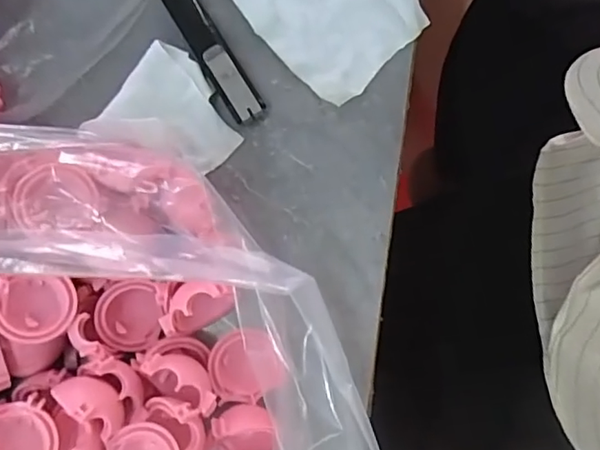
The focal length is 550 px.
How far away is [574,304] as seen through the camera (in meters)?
0.297

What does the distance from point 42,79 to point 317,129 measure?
130 millimetres

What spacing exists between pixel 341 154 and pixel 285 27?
64 mm

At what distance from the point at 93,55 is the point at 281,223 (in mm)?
118

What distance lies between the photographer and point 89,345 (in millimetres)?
209

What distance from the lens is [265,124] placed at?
0.244 m

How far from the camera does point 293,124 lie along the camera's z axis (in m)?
0.243

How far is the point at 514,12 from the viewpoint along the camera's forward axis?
0.466m

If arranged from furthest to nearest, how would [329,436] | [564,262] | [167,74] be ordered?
[564,262]
[167,74]
[329,436]

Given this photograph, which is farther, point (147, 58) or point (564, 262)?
point (564, 262)

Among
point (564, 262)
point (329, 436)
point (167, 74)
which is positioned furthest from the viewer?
point (564, 262)

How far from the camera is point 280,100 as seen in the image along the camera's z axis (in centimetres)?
24.3

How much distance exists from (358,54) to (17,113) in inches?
6.20

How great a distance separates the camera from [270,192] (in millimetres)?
242

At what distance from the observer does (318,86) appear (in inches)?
9.58

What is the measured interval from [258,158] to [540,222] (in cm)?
24.5

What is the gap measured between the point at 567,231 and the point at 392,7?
8.66 inches

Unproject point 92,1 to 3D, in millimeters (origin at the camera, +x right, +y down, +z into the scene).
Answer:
(-98, -106, 256)

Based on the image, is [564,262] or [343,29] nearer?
[343,29]

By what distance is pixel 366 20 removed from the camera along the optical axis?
9.62 inches

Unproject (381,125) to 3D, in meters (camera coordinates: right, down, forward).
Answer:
(0.036, -0.045, 0.243)

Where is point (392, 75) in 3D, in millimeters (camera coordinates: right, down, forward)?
(42, -68, 244)

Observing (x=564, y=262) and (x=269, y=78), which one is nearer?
(x=269, y=78)
